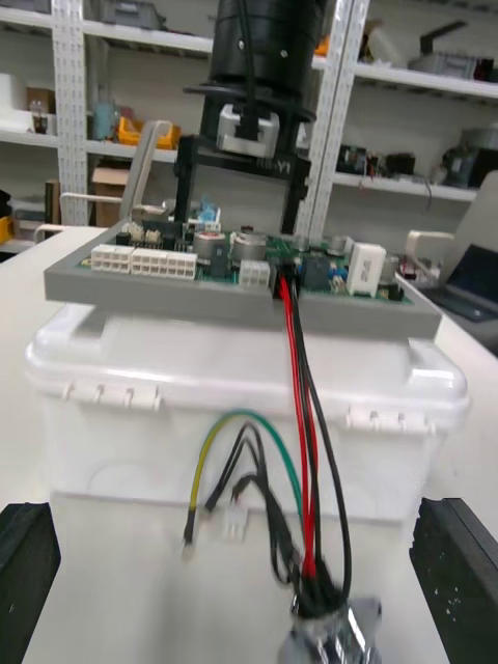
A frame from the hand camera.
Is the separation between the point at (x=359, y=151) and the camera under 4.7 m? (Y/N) Y
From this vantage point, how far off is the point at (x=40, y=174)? Roughly 2.61 m from the viewpoint.
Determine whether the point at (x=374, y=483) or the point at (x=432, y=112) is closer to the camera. The point at (x=374, y=483) is the nearer one.
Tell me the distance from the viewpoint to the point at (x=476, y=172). Maybe 2.48 m.
